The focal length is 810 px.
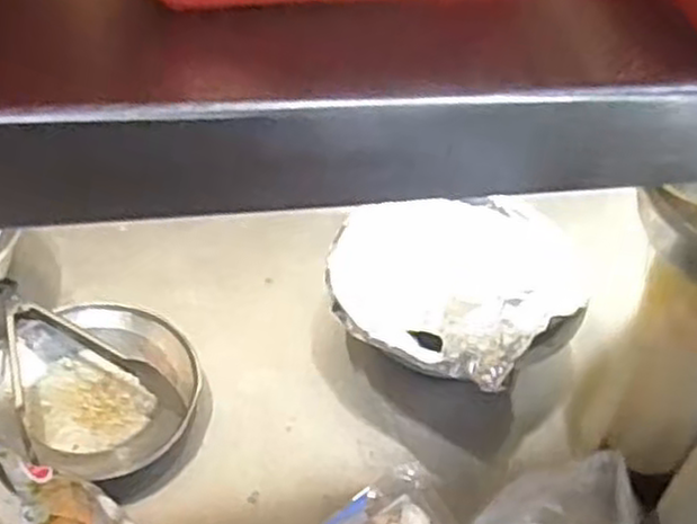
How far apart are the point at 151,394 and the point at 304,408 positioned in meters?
0.150

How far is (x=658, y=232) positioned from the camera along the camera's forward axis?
2.381 ft

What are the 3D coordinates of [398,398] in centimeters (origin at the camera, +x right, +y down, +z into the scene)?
(4.9, 13.8, 80.0)

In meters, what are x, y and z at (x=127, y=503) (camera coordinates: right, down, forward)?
(-0.193, 0.211, 0.689)

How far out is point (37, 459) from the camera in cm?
67.3

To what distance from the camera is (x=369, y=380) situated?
31.86 inches

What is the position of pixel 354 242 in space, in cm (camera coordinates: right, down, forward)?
(0.6, -1.6, 83.8)

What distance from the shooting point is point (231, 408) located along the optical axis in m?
0.774

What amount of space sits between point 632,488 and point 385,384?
10.04 inches

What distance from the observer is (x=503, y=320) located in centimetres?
75.6

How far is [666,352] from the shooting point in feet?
2.097

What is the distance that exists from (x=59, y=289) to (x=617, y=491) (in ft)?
1.961

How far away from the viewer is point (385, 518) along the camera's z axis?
659 mm

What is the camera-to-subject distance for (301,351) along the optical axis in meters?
0.825

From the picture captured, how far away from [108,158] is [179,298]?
55.3 cm

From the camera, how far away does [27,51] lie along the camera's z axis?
43.4 cm
